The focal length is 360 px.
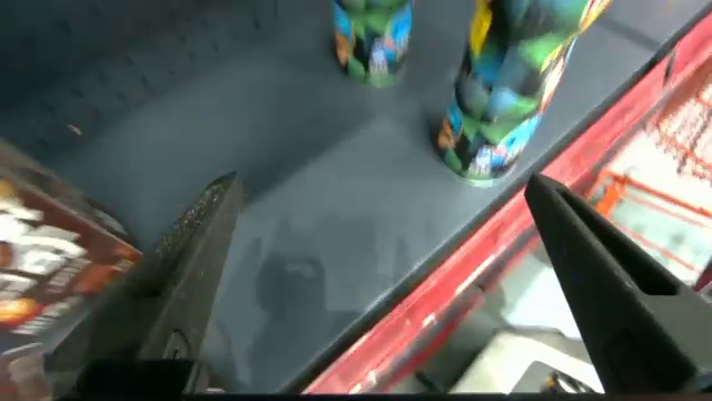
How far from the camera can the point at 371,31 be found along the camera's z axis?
0.944 feet

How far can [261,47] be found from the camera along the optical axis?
1.191 ft

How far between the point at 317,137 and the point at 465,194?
130 mm

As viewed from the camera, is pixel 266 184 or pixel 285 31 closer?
pixel 266 184

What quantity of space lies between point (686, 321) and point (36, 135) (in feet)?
1.327

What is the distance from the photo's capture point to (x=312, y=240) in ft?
0.876

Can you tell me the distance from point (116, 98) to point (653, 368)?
38.9cm

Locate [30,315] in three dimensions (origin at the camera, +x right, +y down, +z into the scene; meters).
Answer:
(-0.199, 0.068, 0.221)

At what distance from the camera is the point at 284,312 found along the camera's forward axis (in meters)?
0.244

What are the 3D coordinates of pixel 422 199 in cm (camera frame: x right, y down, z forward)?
(5.1, -0.4, 28.0)

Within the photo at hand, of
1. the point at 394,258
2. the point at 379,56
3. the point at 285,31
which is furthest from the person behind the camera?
the point at 285,31

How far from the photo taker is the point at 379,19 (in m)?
0.278

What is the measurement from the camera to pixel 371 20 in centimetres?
27.9

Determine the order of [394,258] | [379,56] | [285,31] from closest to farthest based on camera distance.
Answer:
[394,258] < [379,56] < [285,31]

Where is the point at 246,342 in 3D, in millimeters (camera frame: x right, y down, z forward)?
(-71, 89, 235)

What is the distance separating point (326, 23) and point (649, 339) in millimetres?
388

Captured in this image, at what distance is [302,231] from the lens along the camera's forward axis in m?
0.270

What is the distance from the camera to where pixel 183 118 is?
32.4 centimetres

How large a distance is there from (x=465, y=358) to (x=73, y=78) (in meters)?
1.002

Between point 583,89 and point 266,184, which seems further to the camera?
point 583,89

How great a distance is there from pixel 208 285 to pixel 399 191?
20.3 cm

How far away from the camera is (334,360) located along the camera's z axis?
0.234 m
